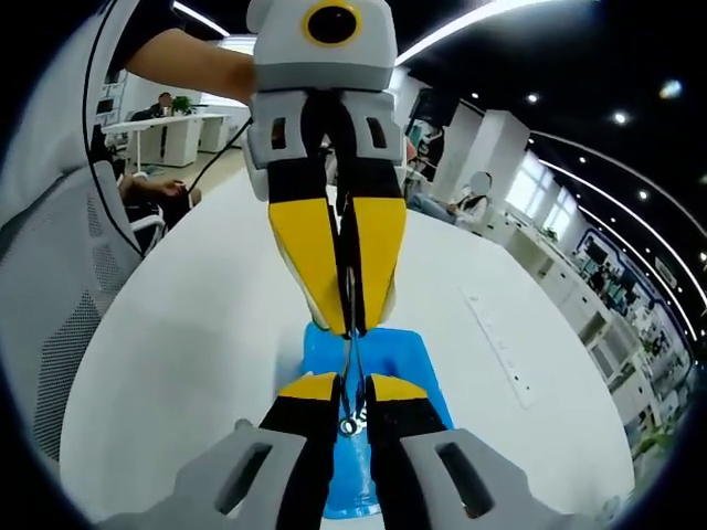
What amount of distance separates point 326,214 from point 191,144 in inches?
143.01

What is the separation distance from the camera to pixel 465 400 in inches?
9.51

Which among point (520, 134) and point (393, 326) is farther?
point (520, 134)

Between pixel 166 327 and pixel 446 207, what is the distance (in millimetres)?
2362

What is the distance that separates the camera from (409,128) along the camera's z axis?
1.654 m

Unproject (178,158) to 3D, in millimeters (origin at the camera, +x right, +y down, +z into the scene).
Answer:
(-2428, -1536, 2245)

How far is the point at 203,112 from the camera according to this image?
2.782 m

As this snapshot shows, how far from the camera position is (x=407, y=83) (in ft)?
10.726

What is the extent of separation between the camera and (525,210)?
424.0cm

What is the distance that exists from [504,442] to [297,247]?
0.333m

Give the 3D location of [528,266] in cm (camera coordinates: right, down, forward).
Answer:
(245.0, -5.1, 265.1)

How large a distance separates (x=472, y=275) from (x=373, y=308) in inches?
22.44

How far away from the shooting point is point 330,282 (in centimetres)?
7.5

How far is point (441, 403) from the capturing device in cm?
17.5

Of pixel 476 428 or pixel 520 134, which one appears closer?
pixel 476 428

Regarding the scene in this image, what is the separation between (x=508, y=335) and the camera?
39.3cm

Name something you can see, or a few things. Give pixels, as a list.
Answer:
- tweezers [351,366]

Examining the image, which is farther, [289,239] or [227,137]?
[227,137]
